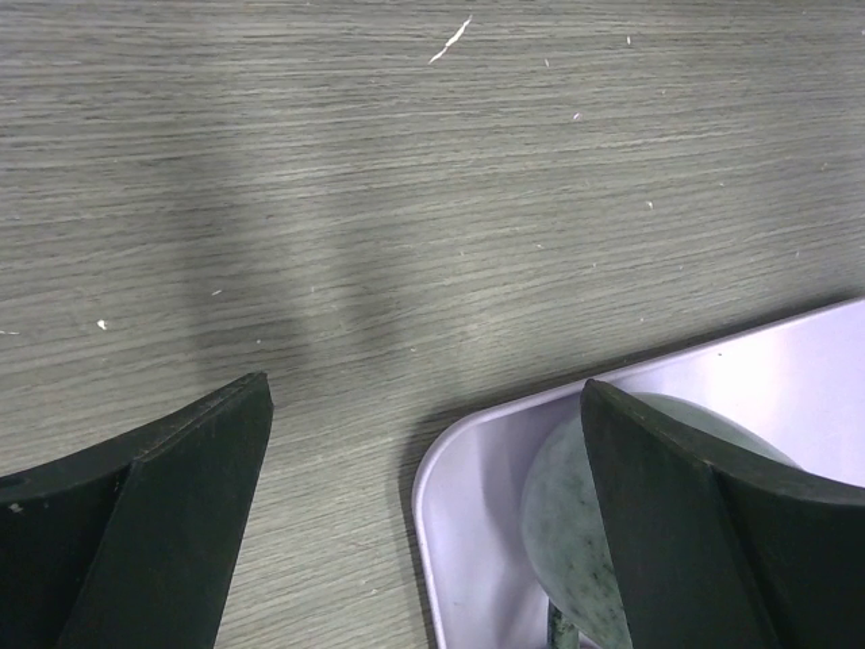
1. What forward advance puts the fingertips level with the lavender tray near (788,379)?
7.7 cm
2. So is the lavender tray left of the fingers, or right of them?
Right
